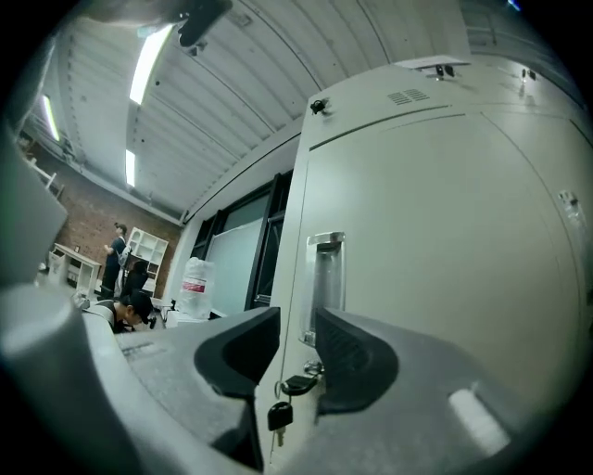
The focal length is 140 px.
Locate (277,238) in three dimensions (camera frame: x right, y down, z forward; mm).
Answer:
(-200, 17, 1438)

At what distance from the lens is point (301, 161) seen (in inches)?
9.31

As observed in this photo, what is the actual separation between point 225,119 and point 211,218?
238.5 cm

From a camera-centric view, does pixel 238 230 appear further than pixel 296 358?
Yes

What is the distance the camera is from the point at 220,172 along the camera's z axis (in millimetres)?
2163

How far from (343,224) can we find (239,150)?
88.63 inches

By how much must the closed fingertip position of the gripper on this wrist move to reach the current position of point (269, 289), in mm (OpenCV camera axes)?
(-255, 446, 1162)

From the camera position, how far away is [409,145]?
12.2 centimetres

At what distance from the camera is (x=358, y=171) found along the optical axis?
0.15 meters

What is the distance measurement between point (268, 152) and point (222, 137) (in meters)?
0.76

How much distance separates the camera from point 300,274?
14.6 centimetres

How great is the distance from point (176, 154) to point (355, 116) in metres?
2.84

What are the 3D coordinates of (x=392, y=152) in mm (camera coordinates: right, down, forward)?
(114, -101, 133)

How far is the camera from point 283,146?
4.759 feet

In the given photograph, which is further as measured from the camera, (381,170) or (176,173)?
(176,173)

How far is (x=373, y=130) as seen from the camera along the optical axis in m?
0.16

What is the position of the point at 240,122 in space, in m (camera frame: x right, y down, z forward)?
(-0.700, -1.421, 1.384)

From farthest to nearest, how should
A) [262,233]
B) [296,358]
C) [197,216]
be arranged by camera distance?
[197,216]
[262,233]
[296,358]

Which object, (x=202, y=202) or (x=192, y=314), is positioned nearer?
(x=192, y=314)

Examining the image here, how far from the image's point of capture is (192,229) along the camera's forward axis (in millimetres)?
2993

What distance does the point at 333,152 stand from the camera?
0.20 m

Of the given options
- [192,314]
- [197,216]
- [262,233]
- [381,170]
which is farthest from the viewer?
[197,216]

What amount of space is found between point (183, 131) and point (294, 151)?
1641 mm

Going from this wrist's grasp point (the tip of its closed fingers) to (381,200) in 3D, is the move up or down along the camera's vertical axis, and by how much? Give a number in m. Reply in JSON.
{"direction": "up", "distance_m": 0.089}

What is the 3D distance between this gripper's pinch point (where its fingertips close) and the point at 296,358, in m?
0.06

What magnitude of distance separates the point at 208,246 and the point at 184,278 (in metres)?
1.69

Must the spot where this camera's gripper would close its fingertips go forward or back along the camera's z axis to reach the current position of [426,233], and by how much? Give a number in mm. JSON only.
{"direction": "back", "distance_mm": 18}
